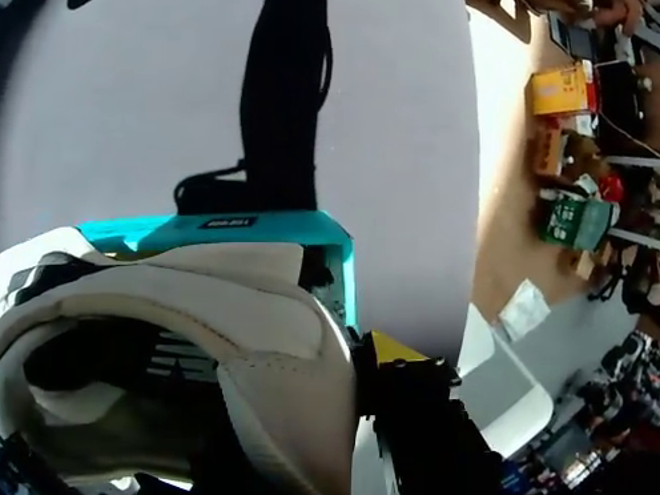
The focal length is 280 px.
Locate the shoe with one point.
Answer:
[190, 338]

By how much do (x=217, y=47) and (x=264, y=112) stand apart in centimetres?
11.9

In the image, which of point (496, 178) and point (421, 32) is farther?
point (496, 178)

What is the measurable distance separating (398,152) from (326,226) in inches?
6.92

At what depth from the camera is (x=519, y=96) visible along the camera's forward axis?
107.6 centimetres

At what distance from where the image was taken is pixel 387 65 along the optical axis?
0.313 m

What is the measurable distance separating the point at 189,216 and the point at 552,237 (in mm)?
1557

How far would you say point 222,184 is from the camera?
0.327 m

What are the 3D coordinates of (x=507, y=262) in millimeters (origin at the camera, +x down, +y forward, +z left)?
(102, 1333, -974)

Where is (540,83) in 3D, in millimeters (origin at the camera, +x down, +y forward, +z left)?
(-865, 999, -1129)

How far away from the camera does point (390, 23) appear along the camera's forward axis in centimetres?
29.4

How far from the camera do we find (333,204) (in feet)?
1.158

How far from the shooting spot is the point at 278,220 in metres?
0.277

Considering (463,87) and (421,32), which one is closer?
(421,32)

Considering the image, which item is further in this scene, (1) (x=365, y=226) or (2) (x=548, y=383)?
(2) (x=548, y=383)

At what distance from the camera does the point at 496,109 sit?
1.082 m

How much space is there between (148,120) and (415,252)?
16.33 inches

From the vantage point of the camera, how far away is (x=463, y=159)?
14.23 inches
